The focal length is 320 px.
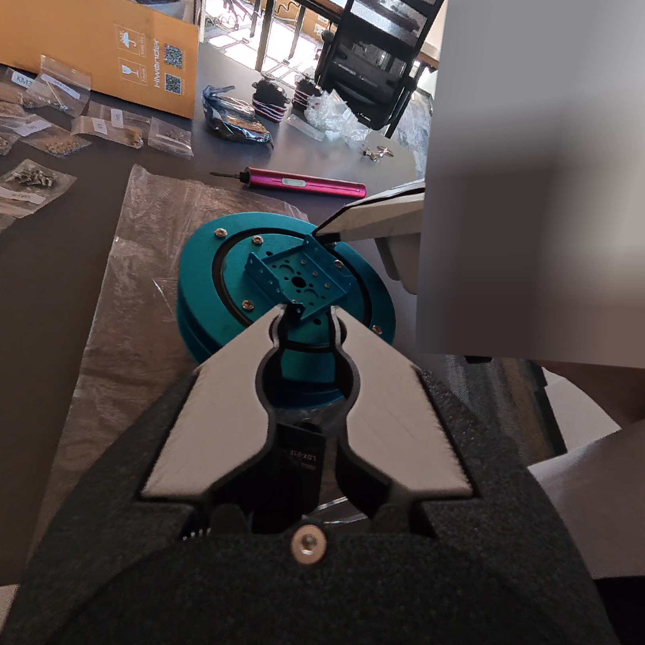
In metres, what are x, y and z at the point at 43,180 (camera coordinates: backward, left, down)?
(-0.246, 0.216, -0.108)

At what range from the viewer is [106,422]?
16.2 cm

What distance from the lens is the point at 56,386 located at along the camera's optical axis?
0.537 ft

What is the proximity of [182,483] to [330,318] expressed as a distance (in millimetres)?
83

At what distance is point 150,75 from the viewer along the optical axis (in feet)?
1.15

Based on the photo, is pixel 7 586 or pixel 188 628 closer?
pixel 188 628

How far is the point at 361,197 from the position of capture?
17.00 inches

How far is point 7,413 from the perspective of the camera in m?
0.15

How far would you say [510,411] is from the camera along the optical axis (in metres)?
1.45

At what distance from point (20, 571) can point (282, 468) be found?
0.11 meters

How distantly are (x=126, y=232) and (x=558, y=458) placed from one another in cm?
35.3

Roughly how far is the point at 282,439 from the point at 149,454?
0.11 m

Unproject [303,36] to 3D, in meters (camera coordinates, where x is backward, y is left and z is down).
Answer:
(-4.404, 0.253, -3.736)

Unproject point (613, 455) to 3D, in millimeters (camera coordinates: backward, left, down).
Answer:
(-178, -162, 75)

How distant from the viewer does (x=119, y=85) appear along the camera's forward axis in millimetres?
351

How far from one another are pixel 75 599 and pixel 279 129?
1.793 ft

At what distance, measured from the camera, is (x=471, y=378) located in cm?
149.5

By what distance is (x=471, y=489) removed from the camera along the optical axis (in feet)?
0.21

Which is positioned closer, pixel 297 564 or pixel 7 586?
pixel 297 564

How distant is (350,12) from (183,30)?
195.1cm

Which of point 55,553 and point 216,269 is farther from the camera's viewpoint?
point 216,269
